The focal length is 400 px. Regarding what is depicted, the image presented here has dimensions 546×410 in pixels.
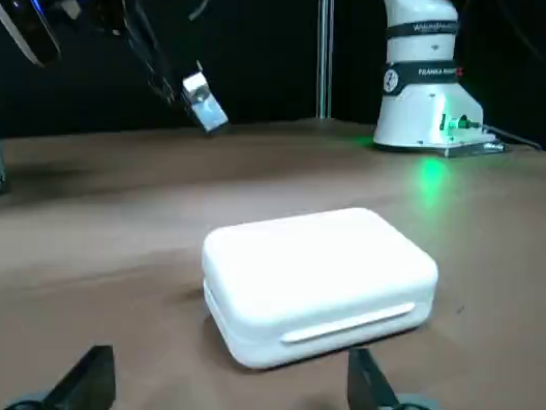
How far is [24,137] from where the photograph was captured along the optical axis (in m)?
1.111

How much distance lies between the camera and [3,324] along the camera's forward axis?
0.212 meters

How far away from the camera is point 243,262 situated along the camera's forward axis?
0.625 feet

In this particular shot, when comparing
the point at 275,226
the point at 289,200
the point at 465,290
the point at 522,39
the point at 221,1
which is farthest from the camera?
the point at 221,1

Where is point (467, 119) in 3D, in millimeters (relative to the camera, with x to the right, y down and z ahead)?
(331, -145, 701)

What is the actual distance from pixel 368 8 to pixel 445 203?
35.01 inches

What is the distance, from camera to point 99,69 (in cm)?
113.5

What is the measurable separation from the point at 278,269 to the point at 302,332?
0.030m

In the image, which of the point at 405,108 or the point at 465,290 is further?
the point at 405,108

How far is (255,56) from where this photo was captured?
50.54 inches

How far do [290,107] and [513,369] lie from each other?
1255 millimetres

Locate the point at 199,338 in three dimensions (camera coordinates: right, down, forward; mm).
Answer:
(-38, 68, 201)

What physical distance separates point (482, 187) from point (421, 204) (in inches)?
4.38

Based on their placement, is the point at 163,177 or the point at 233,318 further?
the point at 163,177

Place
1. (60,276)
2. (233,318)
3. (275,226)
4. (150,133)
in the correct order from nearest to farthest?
1. (233,318)
2. (275,226)
3. (60,276)
4. (150,133)

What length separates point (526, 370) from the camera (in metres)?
0.177

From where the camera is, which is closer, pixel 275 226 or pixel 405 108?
pixel 275 226

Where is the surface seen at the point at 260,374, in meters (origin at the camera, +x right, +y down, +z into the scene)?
(-0.006, 0.075, 0.174)

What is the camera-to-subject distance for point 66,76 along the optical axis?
1.110 m

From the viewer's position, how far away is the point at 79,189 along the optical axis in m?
0.502

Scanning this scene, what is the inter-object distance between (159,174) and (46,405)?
0.504m

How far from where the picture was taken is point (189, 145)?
2.799ft

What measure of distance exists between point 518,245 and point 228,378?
25.3 centimetres
